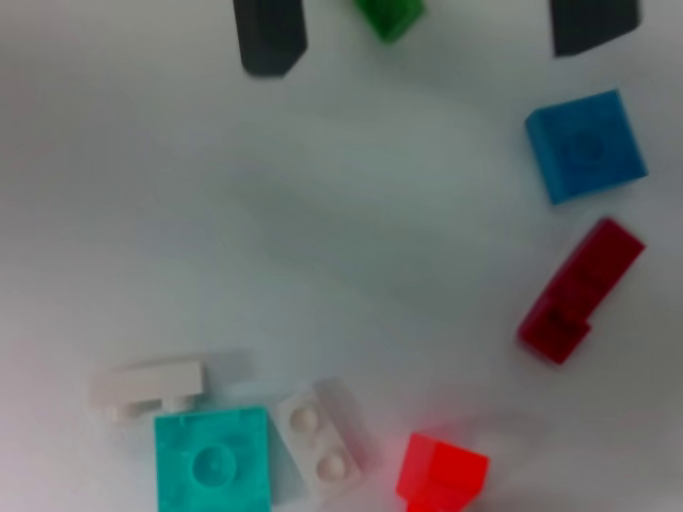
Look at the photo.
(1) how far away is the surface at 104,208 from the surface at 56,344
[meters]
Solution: Close to 0.045 meters.
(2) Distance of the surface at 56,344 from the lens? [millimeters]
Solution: Depth: 200 millimeters.
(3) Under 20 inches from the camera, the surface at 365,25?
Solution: yes
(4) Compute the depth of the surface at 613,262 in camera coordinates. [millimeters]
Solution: Roughly 219 millimeters from the viewpoint.
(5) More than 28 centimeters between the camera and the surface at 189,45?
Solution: no
